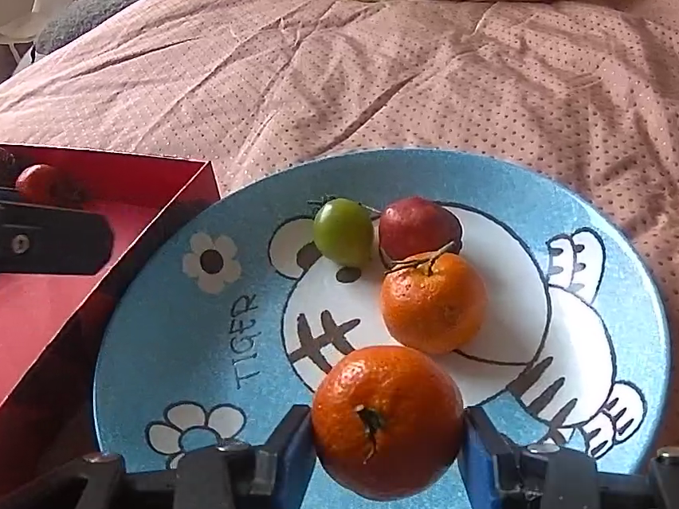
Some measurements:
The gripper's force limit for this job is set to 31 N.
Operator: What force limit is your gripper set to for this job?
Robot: 31 N
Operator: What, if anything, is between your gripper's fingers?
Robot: An orange citrus fruit that looks like a mandarin is between my fingers.
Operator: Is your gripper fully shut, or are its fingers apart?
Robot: Fingers apart, around a fruit
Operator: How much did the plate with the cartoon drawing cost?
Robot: I can't tell the plate's price from a photo.
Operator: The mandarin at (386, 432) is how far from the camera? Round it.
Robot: 12 centimetres, roughly.
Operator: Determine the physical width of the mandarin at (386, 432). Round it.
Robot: I'd estimate 3 centimetres.
